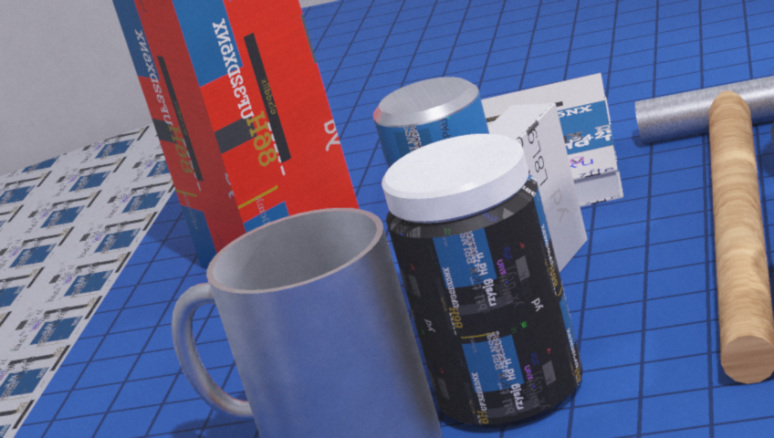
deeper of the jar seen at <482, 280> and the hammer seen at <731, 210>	the hammer
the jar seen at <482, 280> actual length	5.3in
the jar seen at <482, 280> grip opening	2.8in
